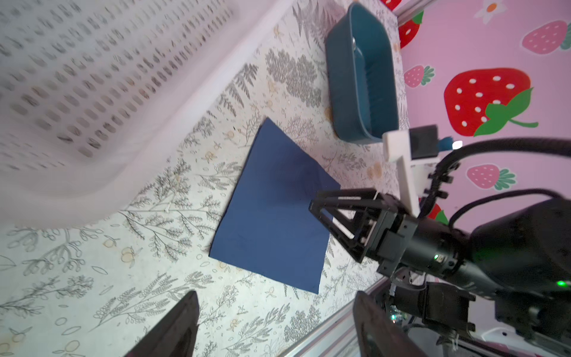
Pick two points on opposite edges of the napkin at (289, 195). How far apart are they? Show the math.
Actual size ≈ 19.8 cm
Edges: (262, 275), (305, 152)
Size in the image = √((305 - 262)² + (275 - 152)²) = 130 px
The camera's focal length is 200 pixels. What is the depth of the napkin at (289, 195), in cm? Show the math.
Distance from the camera = focal length × actual size / size in the image = 200 × 19.8 / 130 = 30.5 cm
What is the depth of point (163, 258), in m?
0.215
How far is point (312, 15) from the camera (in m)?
0.394
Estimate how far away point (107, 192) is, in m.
0.111
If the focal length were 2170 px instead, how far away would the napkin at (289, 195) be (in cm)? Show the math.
Distance from the camera = focal length × actual size / size in the image = 2170 × 19.8 / 130 = 330.5 cm
